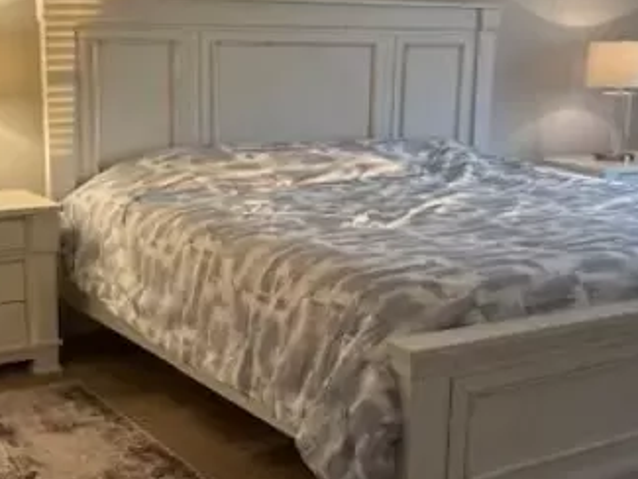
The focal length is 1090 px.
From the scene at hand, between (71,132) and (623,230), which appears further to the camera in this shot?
(71,132)

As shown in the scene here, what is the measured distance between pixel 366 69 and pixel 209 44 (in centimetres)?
75

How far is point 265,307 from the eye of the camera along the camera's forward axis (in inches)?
113

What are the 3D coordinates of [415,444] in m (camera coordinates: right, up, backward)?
(0.21, -0.45, -2.42)

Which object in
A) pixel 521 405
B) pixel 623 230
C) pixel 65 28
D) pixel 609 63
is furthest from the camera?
pixel 609 63

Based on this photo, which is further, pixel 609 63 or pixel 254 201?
pixel 609 63

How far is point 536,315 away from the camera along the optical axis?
2.63 meters

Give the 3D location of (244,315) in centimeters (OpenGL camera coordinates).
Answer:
(-20, -20, -297)

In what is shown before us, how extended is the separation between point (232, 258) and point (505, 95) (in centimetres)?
259

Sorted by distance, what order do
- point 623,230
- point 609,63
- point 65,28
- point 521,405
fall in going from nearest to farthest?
point 521,405 → point 623,230 → point 65,28 → point 609,63

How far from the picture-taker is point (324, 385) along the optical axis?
259 cm

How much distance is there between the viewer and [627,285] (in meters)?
2.81

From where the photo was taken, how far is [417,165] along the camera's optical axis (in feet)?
14.5

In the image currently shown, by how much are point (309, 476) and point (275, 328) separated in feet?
1.67

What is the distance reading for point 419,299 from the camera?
8.29ft

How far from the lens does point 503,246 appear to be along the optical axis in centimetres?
302

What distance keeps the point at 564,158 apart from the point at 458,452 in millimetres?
3144

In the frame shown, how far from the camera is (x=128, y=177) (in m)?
3.99

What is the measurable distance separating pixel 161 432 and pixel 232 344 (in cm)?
53

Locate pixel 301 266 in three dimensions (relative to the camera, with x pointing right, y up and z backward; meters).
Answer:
(-0.04, -0.07, -2.82)

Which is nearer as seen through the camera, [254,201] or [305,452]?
[305,452]

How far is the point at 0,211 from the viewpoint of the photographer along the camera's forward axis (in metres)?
3.69

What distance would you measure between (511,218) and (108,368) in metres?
1.56
